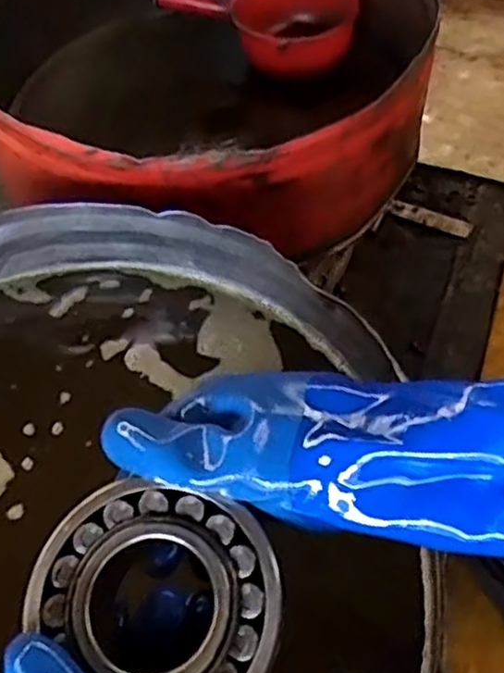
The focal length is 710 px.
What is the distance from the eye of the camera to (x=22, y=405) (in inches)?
23.83

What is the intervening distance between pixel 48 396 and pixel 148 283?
14.2 cm

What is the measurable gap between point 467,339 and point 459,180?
0.253m

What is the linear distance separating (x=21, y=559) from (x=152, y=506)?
0.772 feet

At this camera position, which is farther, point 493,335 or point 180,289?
point 493,335

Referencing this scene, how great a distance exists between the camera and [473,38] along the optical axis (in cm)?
114.7

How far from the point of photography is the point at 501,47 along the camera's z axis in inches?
44.48

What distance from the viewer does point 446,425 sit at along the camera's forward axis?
31.0 centimetres

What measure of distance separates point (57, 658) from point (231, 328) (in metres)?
0.373

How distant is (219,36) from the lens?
99.3 cm

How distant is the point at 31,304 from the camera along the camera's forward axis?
0.663 metres

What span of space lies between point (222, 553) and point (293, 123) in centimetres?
69.3

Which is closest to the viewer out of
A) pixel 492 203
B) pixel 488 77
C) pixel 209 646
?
pixel 209 646

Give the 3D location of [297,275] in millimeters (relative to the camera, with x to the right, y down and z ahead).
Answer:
(37, -50, 577)

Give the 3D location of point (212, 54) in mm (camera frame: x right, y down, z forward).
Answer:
(-57, -405, 1002)

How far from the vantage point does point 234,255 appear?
62.0 cm

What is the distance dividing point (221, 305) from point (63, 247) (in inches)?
6.19

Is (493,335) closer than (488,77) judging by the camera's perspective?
Yes

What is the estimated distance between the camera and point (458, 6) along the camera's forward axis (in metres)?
1.197

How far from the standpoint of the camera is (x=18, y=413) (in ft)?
1.972

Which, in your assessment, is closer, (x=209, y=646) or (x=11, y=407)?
(x=209, y=646)

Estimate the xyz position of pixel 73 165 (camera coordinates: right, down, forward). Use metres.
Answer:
(-0.168, -0.161, 0.666)

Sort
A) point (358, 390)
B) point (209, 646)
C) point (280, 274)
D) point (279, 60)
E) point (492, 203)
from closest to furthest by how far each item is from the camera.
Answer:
point (209, 646) → point (358, 390) → point (280, 274) → point (279, 60) → point (492, 203)
